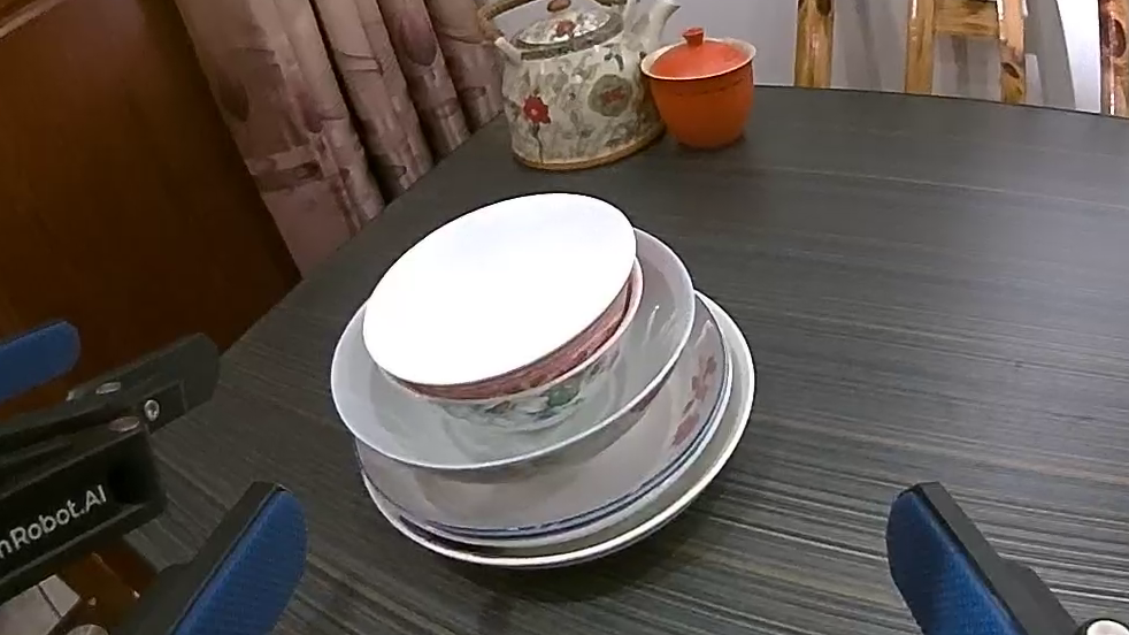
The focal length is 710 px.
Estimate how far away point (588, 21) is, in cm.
52.2
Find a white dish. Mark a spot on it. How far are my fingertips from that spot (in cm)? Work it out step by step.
Where the fingertips would meet: pixel (599, 481), depth ~ 12.9 cm
White dish: pixel (486, 296), depth ~ 26.8 cm
Ahead = object depth - fingertip depth = 26.8 - 12.9 = 13.9 cm
Right of the fingertips ~ -4.2 cm
Down from the fingertips ~ -3.3 cm
Total distance = sqrt(ahead**2 + right**2 + down**2) = sqrt(13.9**2 + (-4.2)**2 + (-3.3)**2) = 14.9 cm
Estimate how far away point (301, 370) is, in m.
0.41
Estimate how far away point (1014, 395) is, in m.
0.29
